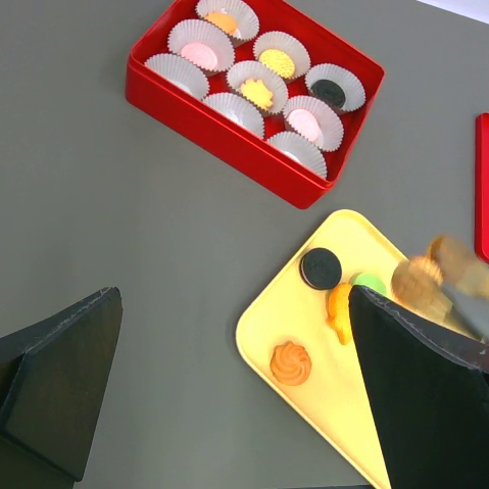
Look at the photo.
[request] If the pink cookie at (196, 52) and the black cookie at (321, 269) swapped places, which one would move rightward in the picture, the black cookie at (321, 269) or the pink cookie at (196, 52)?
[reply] the pink cookie
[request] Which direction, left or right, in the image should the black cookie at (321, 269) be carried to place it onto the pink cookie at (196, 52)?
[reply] left
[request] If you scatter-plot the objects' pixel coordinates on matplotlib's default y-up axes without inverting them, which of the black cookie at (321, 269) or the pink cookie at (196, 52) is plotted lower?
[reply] the pink cookie
